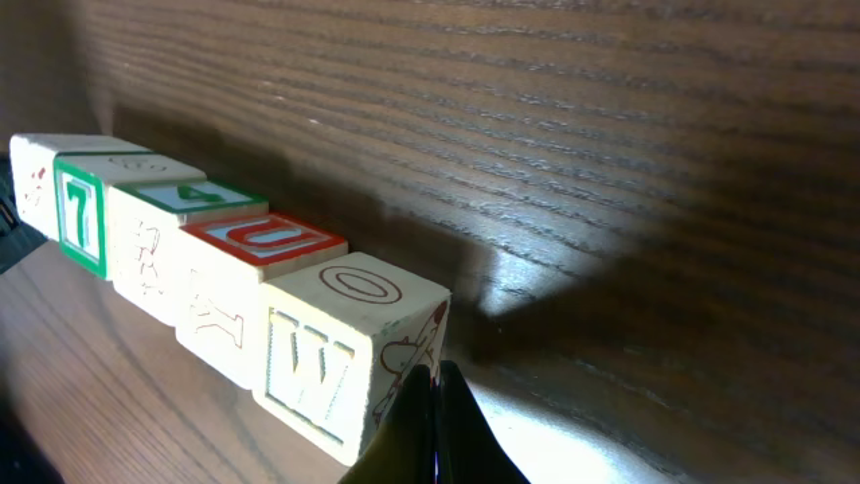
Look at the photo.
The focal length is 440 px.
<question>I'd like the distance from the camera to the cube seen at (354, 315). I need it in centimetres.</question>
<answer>7.7 cm.</answer>
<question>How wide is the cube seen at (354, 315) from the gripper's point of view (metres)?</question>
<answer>0.032 m.</answer>
